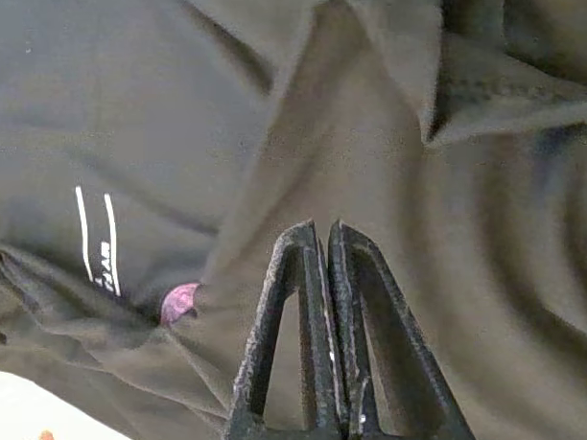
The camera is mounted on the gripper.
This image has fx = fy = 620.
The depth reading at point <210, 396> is 0.24m.
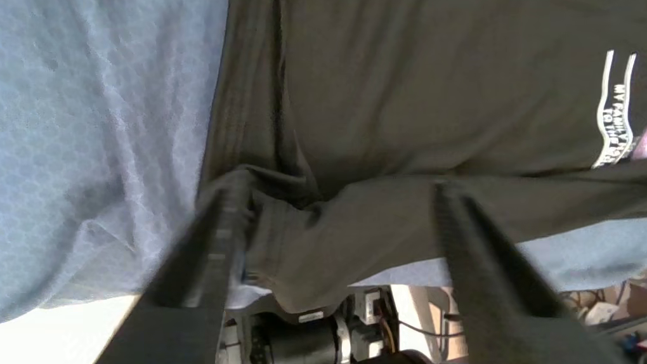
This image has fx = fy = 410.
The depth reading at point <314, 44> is 0.24m.
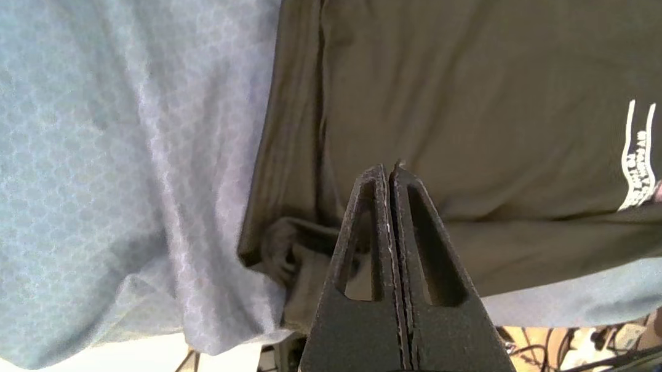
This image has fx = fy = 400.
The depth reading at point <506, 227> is 0.29m.
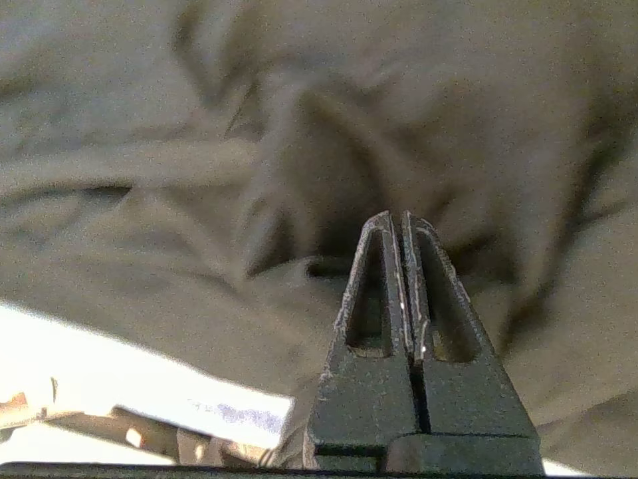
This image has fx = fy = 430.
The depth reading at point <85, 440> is 0.40m.
